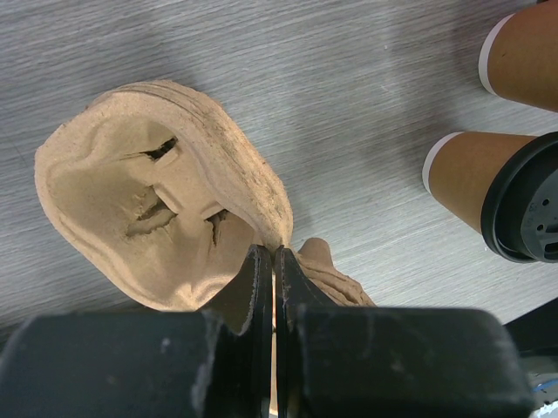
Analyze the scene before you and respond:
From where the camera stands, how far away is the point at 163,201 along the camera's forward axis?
0.612 ft

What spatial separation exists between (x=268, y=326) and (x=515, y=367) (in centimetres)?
5.9

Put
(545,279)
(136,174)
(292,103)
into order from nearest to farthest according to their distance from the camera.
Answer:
(136,174), (292,103), (545,279)

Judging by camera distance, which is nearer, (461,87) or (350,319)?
(350,319)

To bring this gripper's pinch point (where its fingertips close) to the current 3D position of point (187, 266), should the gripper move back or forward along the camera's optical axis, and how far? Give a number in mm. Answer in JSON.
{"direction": "forward", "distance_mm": 31}

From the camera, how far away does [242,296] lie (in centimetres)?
8.9

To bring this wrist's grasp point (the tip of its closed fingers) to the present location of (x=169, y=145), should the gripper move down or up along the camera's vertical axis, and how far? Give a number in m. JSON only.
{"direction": "up", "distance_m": 0.052}

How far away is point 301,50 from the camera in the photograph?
0.23 m

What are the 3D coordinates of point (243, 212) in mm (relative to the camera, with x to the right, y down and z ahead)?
(-15, 1, 141)

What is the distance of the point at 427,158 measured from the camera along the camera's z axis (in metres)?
0.29

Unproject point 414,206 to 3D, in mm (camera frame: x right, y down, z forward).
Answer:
(121, -4, 307)

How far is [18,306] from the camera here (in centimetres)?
25.4

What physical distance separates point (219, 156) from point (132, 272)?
0.08m

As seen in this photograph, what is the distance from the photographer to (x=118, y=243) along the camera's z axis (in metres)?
0.17

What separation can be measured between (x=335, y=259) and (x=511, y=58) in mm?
201

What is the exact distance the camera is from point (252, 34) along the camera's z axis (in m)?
0.22

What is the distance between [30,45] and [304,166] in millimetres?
188

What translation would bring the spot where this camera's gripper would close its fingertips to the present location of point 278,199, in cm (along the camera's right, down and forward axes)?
(0.3, -2.3, 0.1)

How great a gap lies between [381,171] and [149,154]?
187mm

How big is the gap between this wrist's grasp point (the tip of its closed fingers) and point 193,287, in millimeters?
51

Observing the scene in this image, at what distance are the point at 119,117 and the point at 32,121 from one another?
12.0 cm

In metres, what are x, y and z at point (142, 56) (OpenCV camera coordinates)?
(-0.085, -0.096, 0.211)

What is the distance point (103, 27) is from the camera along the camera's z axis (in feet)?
0.66

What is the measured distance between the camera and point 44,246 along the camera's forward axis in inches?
9.52

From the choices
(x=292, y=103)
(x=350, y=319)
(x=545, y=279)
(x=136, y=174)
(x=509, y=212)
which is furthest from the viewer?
(x=545, y=279)

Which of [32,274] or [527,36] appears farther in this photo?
[32,274]
